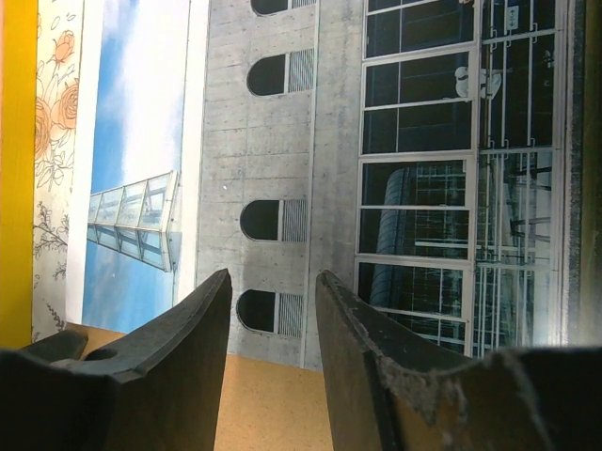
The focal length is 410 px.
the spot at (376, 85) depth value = 5.8 in
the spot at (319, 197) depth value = 6.0 in
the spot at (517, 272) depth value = 4.9 in
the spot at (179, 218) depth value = 7.1 in
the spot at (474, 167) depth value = 5.2 in
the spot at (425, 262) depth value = 5.4 in
